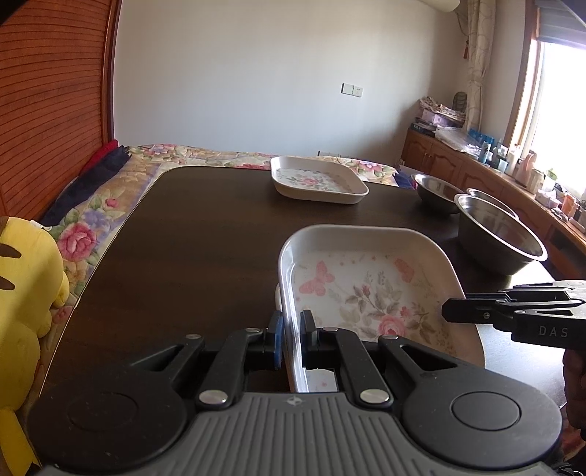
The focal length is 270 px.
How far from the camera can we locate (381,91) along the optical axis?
1.876m

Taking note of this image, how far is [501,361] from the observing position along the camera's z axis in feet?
0.646

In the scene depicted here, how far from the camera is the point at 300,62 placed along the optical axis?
1.674 m

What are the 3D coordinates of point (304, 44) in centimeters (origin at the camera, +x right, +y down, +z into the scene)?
(6.1, -156.2, 158.1)

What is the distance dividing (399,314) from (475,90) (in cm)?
231.6

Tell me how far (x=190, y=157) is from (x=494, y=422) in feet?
4.483

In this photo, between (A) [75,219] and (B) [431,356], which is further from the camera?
(A) [75,219]

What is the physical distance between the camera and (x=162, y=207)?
12.45 inches

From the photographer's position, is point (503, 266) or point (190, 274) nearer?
point (190, 274)

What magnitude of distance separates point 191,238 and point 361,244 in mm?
174

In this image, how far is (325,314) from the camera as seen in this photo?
17.3 cm

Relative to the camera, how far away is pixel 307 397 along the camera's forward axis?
60 millimetres

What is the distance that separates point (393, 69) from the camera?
1.753m

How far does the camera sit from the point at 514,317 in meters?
0.129

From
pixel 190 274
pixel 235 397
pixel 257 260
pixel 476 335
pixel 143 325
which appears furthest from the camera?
pixel 257 260

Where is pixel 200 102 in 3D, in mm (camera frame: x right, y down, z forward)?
(-720, -1148, 1735)

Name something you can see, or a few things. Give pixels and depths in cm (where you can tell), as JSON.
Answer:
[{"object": "yellow plush toy", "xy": [26, 289]}, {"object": "table", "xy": [190, 234], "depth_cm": 28.0}, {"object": "held plate", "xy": [370, 289], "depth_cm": 19.1}, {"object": "matching plate", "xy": [317, 179], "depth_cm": 45.9}]

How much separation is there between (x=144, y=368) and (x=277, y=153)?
220.6 centimetres
